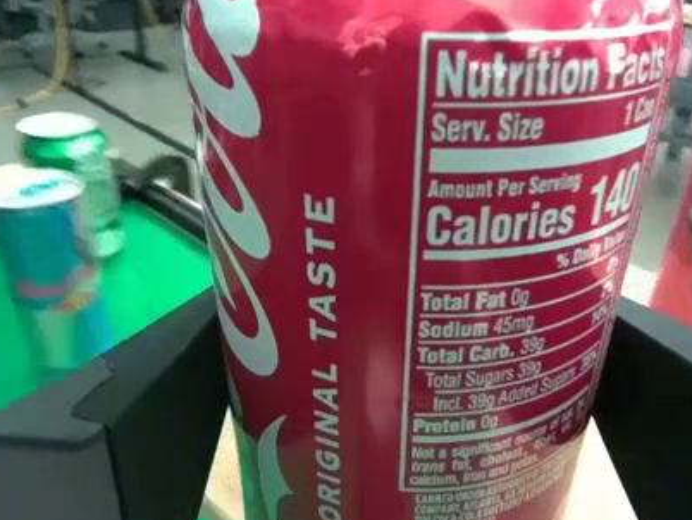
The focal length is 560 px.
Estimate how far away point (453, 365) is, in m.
0.067
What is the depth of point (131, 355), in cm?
7.4
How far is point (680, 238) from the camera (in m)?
0.173
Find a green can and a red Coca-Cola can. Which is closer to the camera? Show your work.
Green can: at (62, 135), depth ≈ 43.6 cm
Red Coca-Cola can: at (429, 50), depth ≈ 5.2 cm
Comparison: 5.2 < 43.6
Closer to the camera: red Coca-Cola can
